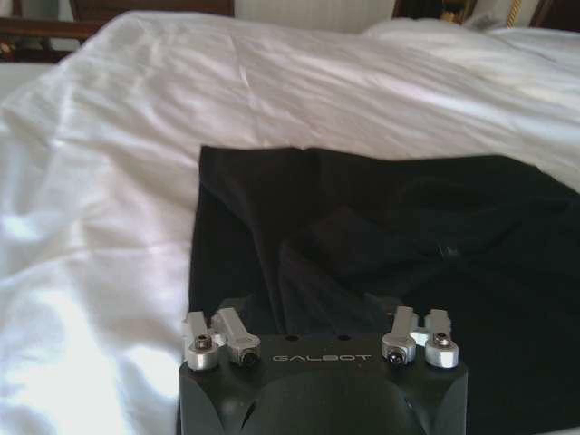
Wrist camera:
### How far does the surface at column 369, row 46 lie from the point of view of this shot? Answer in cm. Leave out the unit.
122.2

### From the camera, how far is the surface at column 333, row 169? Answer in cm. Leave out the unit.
41.2

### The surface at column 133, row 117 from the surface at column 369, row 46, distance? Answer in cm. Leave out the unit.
96.6

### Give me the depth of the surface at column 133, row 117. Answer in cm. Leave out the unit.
52.8

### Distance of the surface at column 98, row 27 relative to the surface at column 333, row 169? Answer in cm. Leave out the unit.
145.0

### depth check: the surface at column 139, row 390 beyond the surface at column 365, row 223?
no

